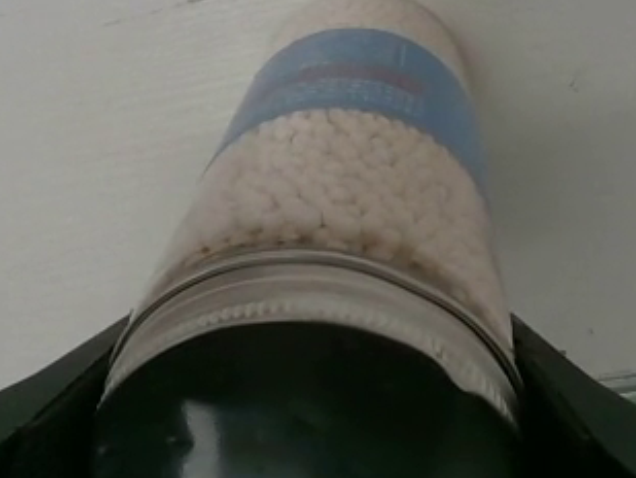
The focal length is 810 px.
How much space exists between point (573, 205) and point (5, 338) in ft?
0.660

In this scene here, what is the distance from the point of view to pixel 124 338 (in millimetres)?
110

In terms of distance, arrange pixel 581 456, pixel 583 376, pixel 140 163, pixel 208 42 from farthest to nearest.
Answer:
pixel 140 163 > pixel 208 42 > pixel 583 376 > pixel 581 456

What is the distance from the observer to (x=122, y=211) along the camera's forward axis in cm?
26.1

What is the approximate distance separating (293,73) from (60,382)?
82mm

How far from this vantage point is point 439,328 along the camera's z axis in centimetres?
9.8

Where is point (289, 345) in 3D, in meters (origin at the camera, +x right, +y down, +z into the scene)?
(-0.003, 0.012, 0.094)

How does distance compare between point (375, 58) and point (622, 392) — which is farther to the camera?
point (622, 392)

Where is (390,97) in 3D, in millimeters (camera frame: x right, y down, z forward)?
(14, -27, 152)

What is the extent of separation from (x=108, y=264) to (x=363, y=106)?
0.497 feet

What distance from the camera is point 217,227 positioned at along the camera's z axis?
118 mm

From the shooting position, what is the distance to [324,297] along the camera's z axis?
0.317 ft

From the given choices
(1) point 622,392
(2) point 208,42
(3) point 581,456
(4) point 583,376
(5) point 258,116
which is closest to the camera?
(3) point 581,456

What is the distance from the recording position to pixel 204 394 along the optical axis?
0.097 metres

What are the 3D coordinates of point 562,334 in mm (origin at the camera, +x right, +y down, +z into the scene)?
(82, 32, 267)

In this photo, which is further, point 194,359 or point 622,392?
point 622,392

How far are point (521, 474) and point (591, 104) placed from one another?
152 mm

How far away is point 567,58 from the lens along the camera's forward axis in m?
0.220

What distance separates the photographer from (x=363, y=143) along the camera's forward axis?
133 millimetres

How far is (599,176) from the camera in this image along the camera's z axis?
0.236 m

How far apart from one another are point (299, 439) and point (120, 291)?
7.50 inches

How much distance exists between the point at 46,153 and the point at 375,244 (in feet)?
0.567

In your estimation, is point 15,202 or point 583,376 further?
point 15,202
